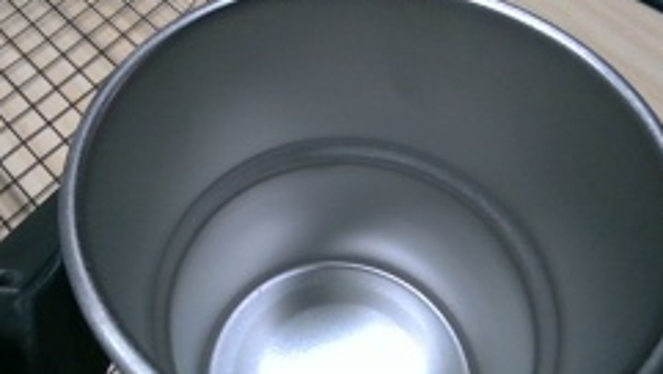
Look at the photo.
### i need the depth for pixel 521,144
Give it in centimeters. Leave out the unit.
9.8

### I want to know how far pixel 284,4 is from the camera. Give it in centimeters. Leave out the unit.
9.1

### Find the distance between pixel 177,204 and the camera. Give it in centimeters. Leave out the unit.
9.8

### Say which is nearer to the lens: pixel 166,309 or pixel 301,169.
pixel 166,309

